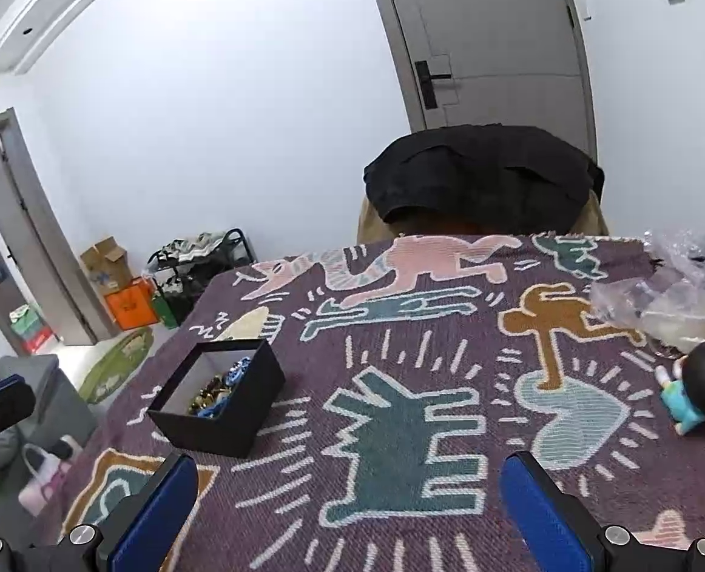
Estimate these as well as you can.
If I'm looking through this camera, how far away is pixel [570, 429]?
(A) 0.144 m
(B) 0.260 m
B
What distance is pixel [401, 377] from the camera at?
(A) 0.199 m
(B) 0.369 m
B
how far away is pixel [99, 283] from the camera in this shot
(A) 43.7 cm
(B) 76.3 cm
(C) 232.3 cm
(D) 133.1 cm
C
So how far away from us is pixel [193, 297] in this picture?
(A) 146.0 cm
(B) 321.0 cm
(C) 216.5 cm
C
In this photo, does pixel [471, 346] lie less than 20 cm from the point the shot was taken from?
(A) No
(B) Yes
A
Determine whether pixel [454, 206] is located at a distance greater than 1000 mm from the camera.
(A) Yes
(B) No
B
